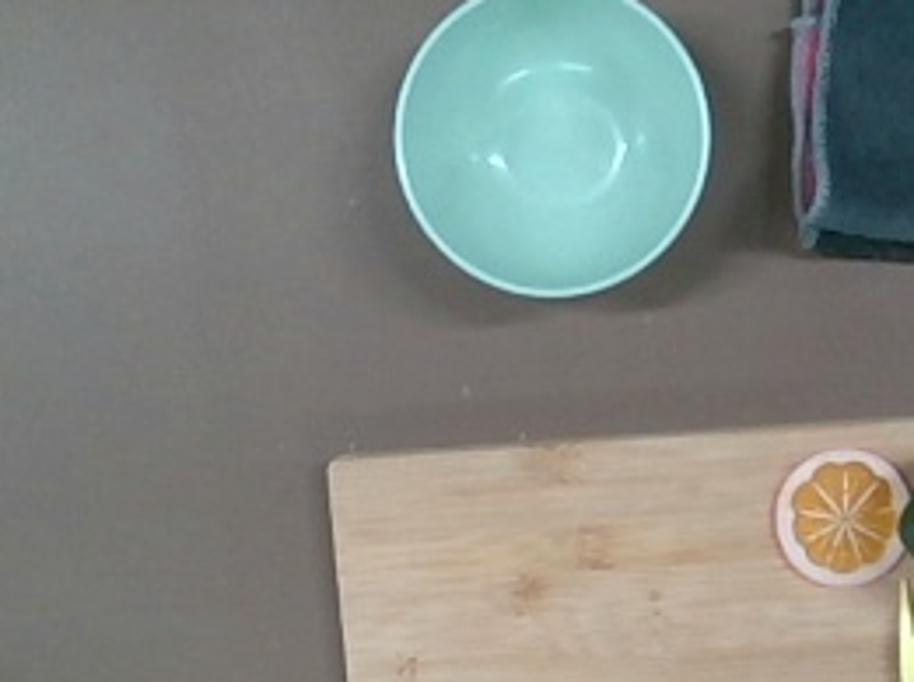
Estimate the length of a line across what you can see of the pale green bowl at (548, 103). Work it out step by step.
Actual size ≈ 12.1 cm
Edges: (397, 136), (709, 136)
Apparent size = 709 − 397 = 312 px
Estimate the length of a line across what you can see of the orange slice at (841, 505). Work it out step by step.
Actual size ≈ 5.7 cm
Edges: (831, 586), (848, 450)
Apparent size = √((848 − 831)² + (586 − 450)²) = 137 px
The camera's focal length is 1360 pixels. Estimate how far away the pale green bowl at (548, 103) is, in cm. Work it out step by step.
Distance from the camera = focal length × actual size / apparent size = 1360 × 12.1 / 312 = 52.7 cm
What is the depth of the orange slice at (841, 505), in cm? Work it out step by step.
Distance from the camera = focal length × actual size / apparent size = 1360 × 5.7 / 137 = 56.6 cm
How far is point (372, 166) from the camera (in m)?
0.572
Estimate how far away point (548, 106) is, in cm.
55.1
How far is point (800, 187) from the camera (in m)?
0.547
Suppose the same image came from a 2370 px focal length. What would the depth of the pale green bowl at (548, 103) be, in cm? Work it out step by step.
Distance from the camera = focal length × actual size / apparent size = 2370 × 12.1 / 312 = 91.9 cm
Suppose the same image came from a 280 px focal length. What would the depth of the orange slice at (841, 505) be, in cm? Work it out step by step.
Distance from the camera = focal length × actual size / apparent size = 280 × 5.7 / 137 = 11.6 cm
